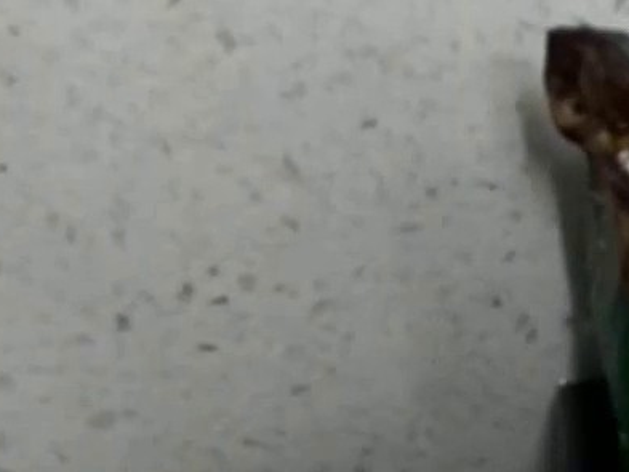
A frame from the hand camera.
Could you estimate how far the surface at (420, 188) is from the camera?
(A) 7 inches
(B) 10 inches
A
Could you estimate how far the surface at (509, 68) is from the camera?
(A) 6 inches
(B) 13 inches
A
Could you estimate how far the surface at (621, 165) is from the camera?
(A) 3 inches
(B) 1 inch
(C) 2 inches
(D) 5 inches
D
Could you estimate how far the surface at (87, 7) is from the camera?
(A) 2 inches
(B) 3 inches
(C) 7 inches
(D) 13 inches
C
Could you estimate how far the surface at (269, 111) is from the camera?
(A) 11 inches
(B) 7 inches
B
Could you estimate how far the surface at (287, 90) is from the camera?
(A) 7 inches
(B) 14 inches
A
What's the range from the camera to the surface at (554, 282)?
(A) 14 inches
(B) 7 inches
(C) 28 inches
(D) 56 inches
B
